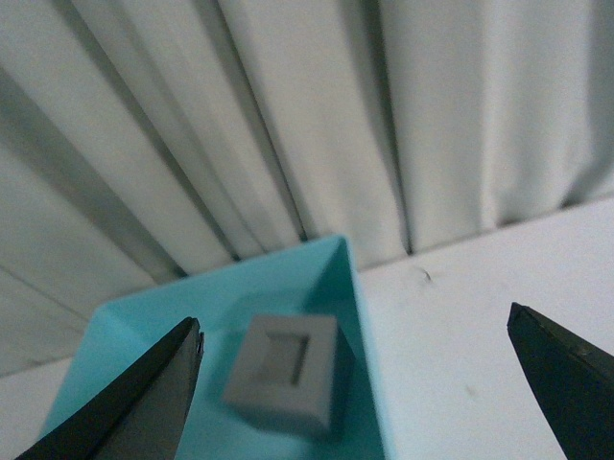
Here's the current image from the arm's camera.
How far away is the square-recess cube near (x=289, y=382) from the hand's fingertips?
Options: 6.1 inches | 9.6 inches
9.6 inches

From where this photo was taken, how far away is the blue box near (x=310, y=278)?
Options: 30.0 inches | 16.7 inches
16.7 inches

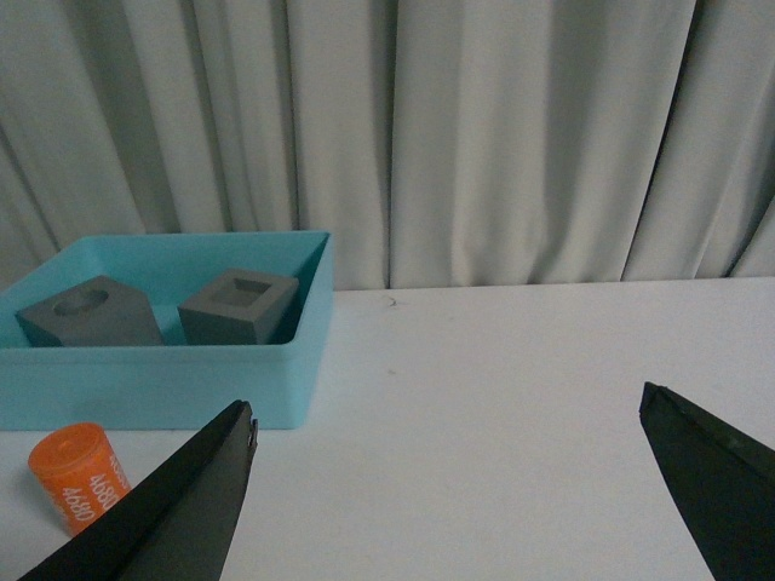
How far away is the square-recess cube near (x=240, y=309) from the hand's fingertips?
Options: 16.0 inches | 74.7 inches | 7.4 inches | 34.5 inches
16.0 inches

From where this photo was taken, how far away is the orange cylinder?
Options: 21.0 inches | 34.9 inches | 12.7 inches | 58.0 inches
12.7 inches

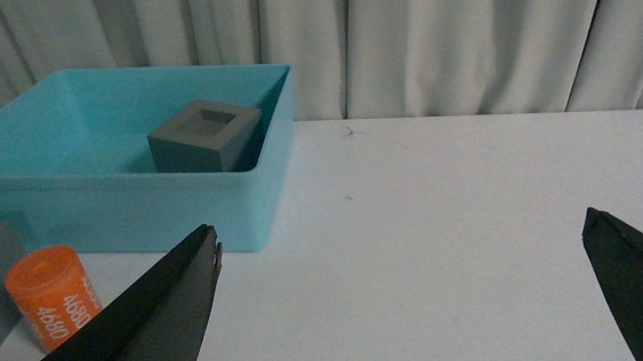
How far away is the square-recess cube near (x=209, y=137) from the hand's fingertips?
Options: 7.6 inches | 16.0 inches
16.0 inches

From where this photo was taken, how far away is the orange cylinder?
Options: 25.5 inches | 6.3 inches | 12.6 inches
12.6 inches

